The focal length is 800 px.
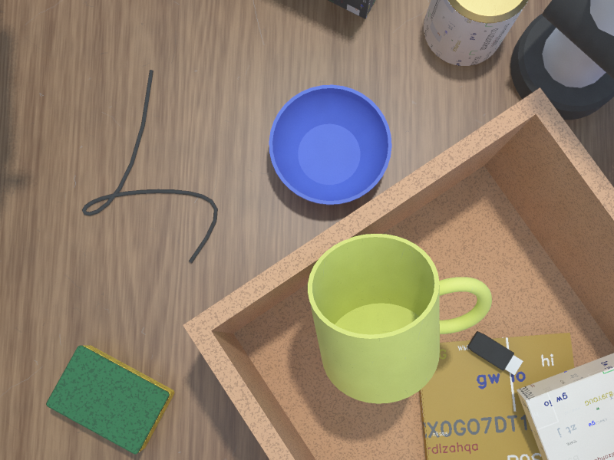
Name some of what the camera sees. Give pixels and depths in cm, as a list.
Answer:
- plug (494,353): 68.2 cm
- sponge (110,398): 67.2 cm

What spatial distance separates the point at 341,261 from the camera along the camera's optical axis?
1.841ft

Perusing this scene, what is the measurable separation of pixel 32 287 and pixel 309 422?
27.5 cm

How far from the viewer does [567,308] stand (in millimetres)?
712

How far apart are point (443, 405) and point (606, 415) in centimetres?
13.0

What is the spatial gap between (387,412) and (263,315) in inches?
5.40

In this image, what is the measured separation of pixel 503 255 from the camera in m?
0.72

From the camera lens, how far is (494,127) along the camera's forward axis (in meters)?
0.56

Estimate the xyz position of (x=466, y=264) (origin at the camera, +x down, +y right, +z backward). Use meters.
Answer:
(0.031, 0.143, -0.718)

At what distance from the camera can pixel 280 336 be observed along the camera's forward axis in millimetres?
709

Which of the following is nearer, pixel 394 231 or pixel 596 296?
pixel 596 296

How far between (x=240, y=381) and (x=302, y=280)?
13.1 centimetres

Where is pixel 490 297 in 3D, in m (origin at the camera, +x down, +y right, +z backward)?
(0.045, 0.123, -0.541)

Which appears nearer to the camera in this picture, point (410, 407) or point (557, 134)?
point (557, 134)

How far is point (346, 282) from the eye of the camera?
0.58 m

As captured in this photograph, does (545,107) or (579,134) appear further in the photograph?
(579,134)

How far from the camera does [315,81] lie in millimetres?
744

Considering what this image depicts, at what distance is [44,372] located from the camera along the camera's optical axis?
27.85 inches
